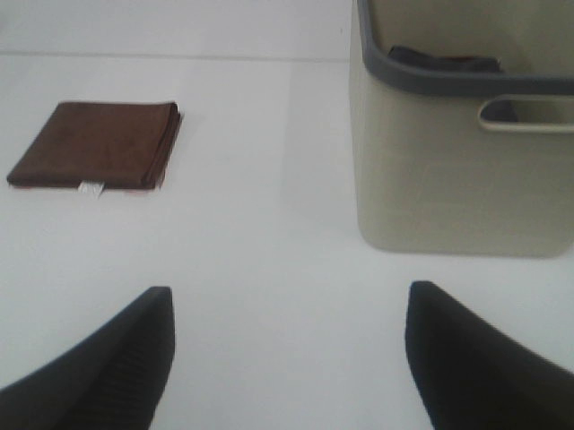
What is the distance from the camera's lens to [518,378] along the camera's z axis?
0.243ft

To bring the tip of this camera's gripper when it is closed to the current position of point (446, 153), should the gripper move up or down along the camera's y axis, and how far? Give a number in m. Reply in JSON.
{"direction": "up", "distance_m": 0.068}

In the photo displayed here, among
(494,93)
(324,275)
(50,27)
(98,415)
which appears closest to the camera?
(98,415)

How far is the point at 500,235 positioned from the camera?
432 mm

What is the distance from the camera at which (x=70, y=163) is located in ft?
1.745

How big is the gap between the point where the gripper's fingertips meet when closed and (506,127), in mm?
286

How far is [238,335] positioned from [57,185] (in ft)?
0.949

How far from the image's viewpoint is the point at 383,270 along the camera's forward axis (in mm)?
451

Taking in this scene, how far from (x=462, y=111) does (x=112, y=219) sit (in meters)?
0.372

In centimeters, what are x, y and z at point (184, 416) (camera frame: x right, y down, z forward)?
(-8.2, 17.2, 36.0)

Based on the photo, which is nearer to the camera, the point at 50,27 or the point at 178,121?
the point at 178,121

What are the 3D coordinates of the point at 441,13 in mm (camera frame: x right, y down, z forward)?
(209, -252, 614)

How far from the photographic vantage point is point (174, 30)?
79.0 cm

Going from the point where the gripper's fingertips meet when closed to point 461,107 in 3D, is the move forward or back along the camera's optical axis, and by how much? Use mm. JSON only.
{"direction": "forward", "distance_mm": 206}

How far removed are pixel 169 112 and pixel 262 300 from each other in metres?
0.300

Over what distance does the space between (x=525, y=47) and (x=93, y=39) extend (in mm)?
673

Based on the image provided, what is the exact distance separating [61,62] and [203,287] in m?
0.498

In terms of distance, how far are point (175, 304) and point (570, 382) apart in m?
0.391

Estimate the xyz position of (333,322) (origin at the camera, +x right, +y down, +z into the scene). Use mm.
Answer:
(42, 113, 413)

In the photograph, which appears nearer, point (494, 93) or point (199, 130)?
point (494, 93)

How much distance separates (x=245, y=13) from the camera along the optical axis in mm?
834

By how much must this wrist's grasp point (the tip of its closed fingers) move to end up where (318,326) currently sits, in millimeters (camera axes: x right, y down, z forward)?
(29, 85, 290)

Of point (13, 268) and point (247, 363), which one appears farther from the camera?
point (13, 268)

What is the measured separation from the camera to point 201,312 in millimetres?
421

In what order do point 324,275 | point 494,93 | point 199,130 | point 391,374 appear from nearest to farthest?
point 494,93 → point 391,374 → point 324,275 → point 199,130

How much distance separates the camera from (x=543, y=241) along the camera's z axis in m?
0.434

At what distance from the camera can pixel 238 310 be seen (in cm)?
42.2
